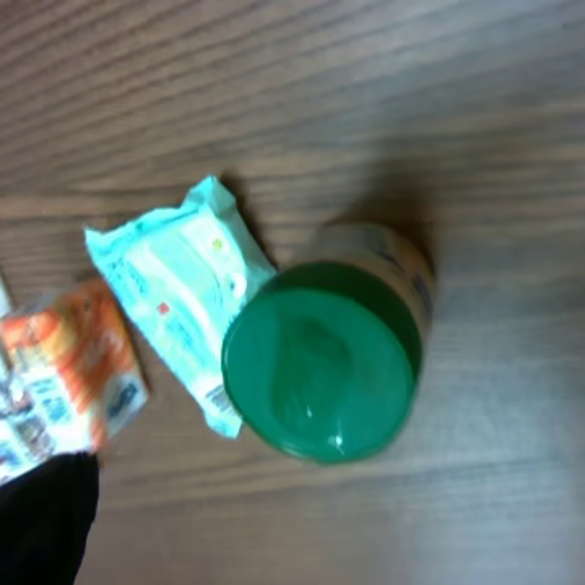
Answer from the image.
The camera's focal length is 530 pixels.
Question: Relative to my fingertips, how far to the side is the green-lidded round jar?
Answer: 0.7cm left

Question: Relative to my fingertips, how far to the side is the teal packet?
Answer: 7.4cm left

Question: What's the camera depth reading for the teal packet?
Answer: about 23.1cm

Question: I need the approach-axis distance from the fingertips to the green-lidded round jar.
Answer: about 7.2cm

